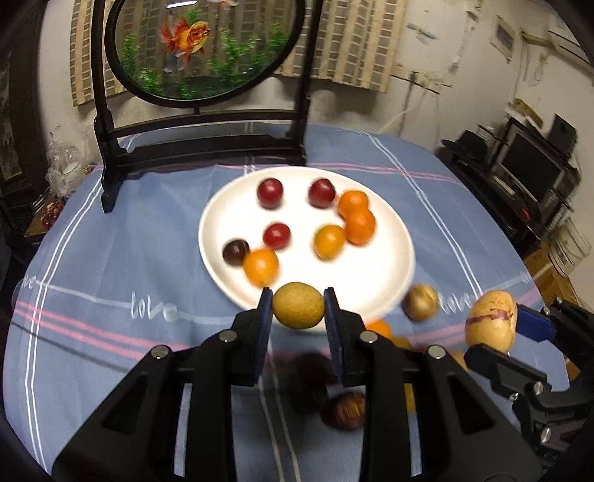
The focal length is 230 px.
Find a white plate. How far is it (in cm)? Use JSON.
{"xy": [370, 278], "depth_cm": 25.2}
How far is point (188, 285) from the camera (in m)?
0.22
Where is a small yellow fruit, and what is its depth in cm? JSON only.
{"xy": [297, 305], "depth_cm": 10.6}
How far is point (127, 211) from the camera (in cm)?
27.9
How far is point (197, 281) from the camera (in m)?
0.23
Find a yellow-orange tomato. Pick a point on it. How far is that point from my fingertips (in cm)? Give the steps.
Where the fingertips would meet: pixel (296, 294), depth ≈ 13.1 cm
Yellow-orange tomato: pixel (260, 265), depth ≈ 21.1 cm
Forward = object depth - fingertip depth = 21.1 - 13.1 = 8.0 cm
Right of the fingertips ≈ -3.4 cm
Down from the fingertips ≈ -0.7 cm
Total distance = √(forward² + right² + down²) = √(8.0² + (-3.4)² + (-0.7)²) = 8.7 cm
